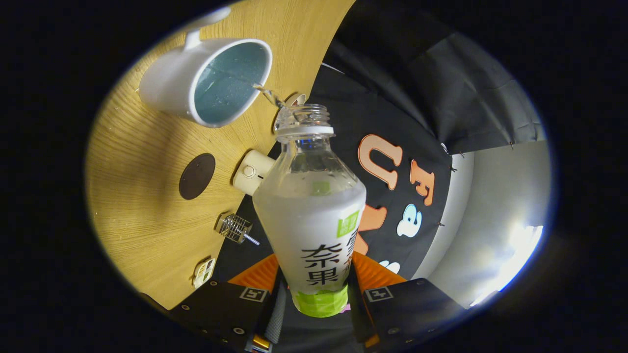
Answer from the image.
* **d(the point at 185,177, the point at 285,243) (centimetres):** 20.9
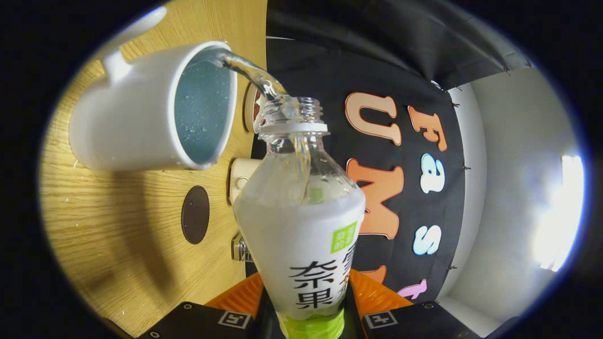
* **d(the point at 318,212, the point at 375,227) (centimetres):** 77.1
